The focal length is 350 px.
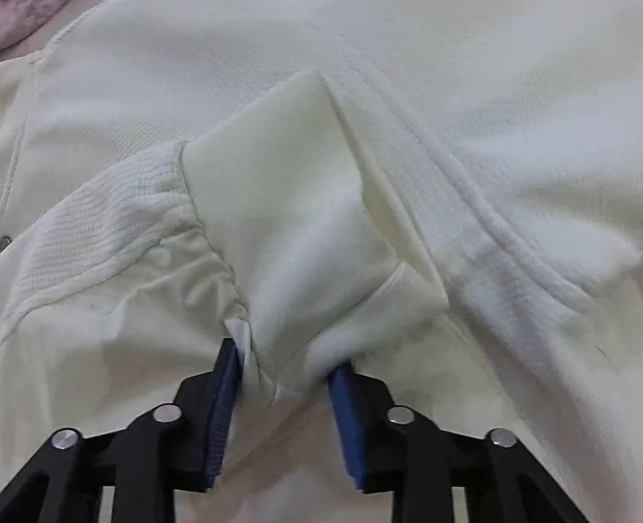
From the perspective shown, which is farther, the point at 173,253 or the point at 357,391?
the point at 173,253

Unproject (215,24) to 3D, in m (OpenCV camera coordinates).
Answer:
(-0.053, -0.128, 0.148)

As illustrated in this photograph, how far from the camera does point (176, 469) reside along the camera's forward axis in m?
0.059

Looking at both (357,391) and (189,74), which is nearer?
(357,391)

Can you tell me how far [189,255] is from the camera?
0.117 m

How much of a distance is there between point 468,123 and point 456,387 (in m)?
0.102

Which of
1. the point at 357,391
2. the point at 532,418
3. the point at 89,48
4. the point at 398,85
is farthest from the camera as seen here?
the point at 89,48

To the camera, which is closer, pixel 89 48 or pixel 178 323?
pixel 178 323

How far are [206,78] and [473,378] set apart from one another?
0.582 ft

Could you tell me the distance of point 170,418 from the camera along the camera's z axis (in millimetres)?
71

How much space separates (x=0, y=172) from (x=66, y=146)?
0.104 metres

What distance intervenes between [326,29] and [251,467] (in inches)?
7.92

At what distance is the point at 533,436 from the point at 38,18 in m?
0.459

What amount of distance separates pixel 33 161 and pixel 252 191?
0.193 m

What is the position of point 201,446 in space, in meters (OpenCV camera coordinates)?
(-0.026, 0.042, 0.066)

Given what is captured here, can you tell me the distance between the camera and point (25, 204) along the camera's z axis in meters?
0.175

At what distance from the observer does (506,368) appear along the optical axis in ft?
0.374

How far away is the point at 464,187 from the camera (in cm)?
11.8

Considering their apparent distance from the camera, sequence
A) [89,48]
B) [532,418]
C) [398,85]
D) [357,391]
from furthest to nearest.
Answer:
[89,48] > [398,85] > [532,418] > [357,391]

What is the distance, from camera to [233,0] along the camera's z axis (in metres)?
0.146

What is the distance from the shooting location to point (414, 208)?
0.398ft

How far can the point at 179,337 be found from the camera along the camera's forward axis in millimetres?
118

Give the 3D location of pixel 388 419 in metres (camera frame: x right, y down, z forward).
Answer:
(0.017, 0.038, 0.077)
